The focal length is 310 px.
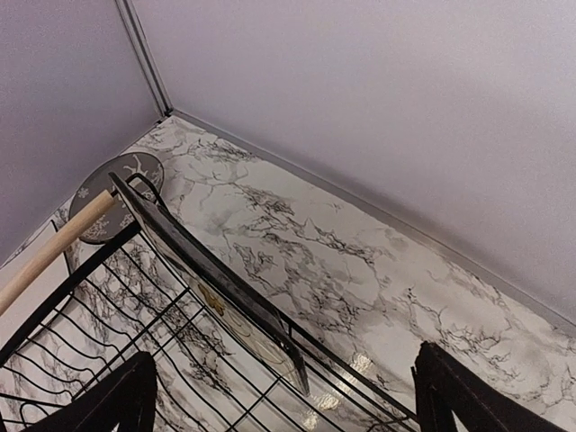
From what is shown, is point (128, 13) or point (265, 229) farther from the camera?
point (128, 13)

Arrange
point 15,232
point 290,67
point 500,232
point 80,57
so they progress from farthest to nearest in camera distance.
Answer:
1. point 15,232
2. point 80,57
3. point 290,67
4. point 500,232

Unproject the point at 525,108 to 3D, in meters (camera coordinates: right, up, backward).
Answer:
(0.227, 0.098, -0.214)

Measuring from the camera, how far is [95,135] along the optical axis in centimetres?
64.6

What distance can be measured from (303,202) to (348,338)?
0.22 metres

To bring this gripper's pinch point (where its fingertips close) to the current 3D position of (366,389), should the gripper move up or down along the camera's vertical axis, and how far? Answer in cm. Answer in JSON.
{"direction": "down", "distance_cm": 15.0}

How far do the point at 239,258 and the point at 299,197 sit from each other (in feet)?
0.45

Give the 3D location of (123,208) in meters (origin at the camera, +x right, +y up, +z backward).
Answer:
(-0.282, 0.010, -0.510)

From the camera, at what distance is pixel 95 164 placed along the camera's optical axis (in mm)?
680

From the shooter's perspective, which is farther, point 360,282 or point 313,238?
point 313,238

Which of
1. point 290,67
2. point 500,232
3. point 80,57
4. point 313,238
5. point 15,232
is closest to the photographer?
point 500,232

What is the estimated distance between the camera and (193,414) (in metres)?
0.31

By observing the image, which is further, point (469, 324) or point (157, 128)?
point (157, 128)

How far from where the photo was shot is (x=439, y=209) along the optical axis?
38.1 centimetres

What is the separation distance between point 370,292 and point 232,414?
230mm

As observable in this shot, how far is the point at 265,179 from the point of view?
0.53 m

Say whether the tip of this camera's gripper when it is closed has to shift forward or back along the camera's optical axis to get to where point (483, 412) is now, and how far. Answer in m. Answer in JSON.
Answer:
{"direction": "back", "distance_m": 0.041}

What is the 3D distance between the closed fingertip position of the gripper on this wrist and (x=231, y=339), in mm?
301

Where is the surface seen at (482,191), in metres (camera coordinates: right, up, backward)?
(0.238, 0.027, -0.312)

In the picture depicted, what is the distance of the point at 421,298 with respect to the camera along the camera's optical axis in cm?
36.6

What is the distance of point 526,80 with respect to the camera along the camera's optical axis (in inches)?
7.76

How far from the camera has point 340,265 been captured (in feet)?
1.35

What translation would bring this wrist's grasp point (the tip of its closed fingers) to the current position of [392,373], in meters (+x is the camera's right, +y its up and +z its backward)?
(0.131, -0.135, -0.222)

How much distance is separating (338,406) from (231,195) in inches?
14.17

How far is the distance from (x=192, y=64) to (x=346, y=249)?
0.46 meters

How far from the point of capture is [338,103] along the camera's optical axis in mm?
386

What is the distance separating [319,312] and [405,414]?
0.17m
